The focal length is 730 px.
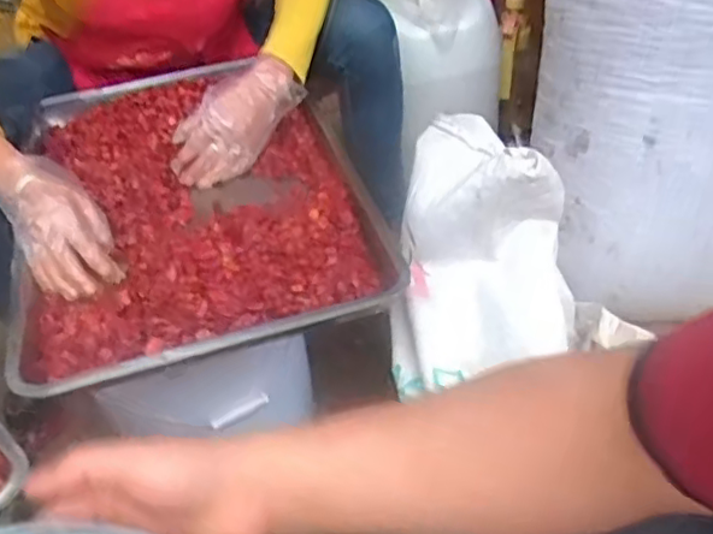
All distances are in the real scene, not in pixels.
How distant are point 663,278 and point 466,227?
0.412 metres

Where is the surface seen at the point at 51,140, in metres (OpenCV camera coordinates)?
(-0.427, -0.178, 1.042)

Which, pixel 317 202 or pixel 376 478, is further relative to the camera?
pixel 317 202

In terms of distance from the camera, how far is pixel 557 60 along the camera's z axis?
104.1 cm

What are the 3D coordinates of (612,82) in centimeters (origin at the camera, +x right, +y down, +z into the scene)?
(36.2, -26.2, 101.0)

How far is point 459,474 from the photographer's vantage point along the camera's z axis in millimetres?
398

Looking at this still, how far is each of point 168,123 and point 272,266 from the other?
0.304 m

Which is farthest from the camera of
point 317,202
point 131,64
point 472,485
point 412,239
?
point 131,64

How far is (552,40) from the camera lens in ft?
3.397

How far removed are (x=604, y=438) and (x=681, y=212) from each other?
0.823 m

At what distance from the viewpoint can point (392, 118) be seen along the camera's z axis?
1102 millimetres

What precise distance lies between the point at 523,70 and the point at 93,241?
2.715 ft

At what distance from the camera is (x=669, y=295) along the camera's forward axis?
45.19 inches

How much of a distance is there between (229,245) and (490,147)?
0.362 metres

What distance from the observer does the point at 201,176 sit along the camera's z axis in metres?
0.919

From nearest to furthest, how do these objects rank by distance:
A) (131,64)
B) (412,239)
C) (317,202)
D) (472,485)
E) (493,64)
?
(472,485) < (317,202) < (412,239) < (131,64) < (493,64)

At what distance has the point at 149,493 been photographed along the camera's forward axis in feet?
1.352

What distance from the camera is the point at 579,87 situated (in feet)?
3.409

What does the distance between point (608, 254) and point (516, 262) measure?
23.0cm

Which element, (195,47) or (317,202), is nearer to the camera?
(317,202)

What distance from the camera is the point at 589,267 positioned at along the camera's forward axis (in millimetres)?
1137

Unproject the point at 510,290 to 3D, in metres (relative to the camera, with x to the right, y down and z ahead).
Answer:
(0.217, 0.033, 1.019)
